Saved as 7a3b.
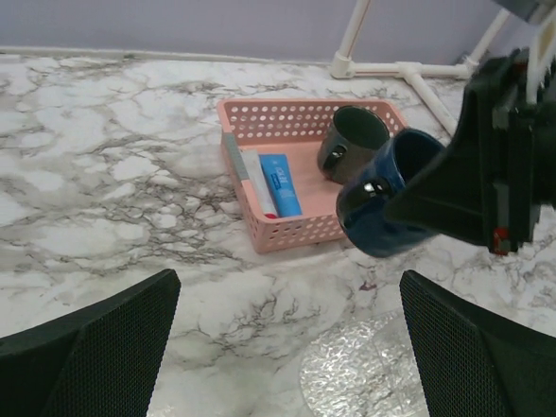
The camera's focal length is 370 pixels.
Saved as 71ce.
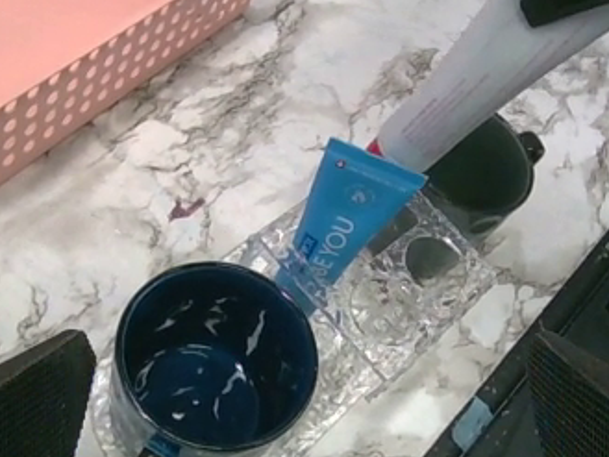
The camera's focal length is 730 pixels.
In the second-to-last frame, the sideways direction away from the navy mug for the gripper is left.
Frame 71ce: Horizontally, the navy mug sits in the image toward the left.
